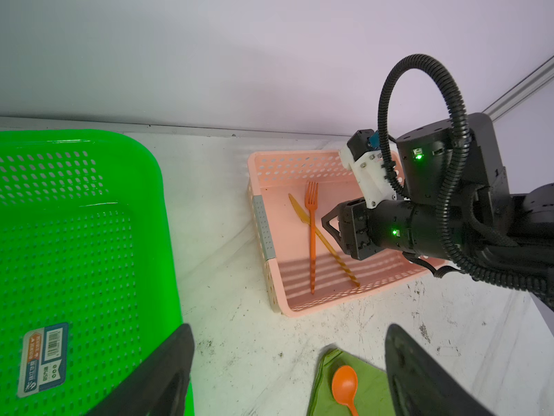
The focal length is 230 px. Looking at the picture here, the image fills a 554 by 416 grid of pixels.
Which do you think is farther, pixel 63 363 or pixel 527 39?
pixel 527 39

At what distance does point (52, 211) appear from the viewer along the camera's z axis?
30.5cm

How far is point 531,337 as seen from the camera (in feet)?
1.48

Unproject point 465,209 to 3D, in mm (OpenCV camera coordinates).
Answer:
(155, 2, 181)

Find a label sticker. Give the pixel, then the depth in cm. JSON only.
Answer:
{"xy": [42, 359], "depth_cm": 25.2}

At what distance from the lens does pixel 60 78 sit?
32.4cm

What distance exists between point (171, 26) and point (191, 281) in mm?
303

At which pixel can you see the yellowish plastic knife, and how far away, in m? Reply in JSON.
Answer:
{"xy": [298, 210], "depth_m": 0.406}

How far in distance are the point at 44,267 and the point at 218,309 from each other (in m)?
0.20

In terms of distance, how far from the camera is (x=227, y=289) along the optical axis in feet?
1.08

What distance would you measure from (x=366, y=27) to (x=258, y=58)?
167 millimetres

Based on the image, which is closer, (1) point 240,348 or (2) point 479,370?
(1) point 240,348

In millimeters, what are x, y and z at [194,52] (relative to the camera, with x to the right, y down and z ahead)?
(-112, -199, 326)

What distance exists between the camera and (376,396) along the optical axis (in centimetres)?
32.1

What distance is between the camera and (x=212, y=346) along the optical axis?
0.30 metres

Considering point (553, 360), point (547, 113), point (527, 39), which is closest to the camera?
point (527, 39)

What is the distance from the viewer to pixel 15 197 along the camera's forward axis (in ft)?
0.91

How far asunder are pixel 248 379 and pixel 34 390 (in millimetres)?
209

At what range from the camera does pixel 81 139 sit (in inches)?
10.17
